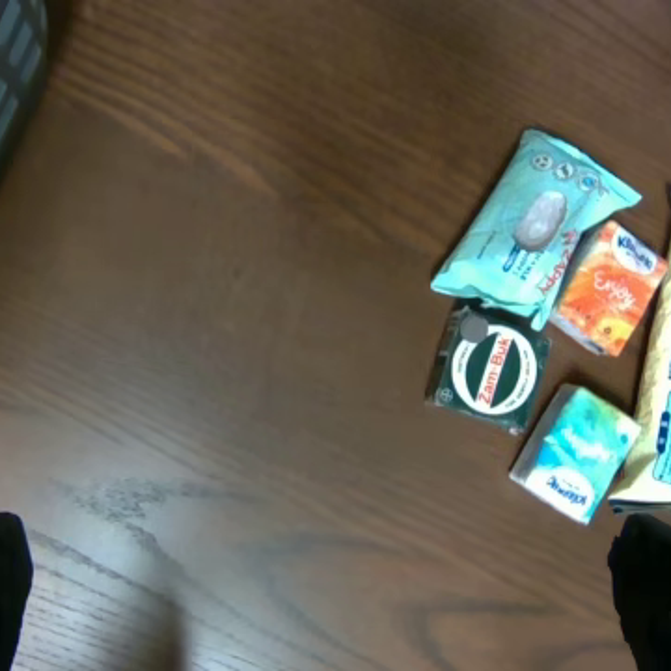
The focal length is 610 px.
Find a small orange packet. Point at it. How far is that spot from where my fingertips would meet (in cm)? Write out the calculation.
Where the fingertips would meet: pixel (310, 550), depth: about 9.5 cm
Small orange packet: pixel (616, 278), depth: about 38.0 cm
Ahead = object depth - fingertip depth = 38.0 - 9.5 = 28.5 cm
Right of the fingertips: about 19.0 cm
Down from the fingertips: about -7.0 cm
Total distance = sqrt(ahead^2 + right^2 + down^2) = sqrt(28.5^2 + 19.0^2 + (-7.0)^2) = 35.0 cm
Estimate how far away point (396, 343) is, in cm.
39.7
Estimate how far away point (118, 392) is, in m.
0.38
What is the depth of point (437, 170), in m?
0.40
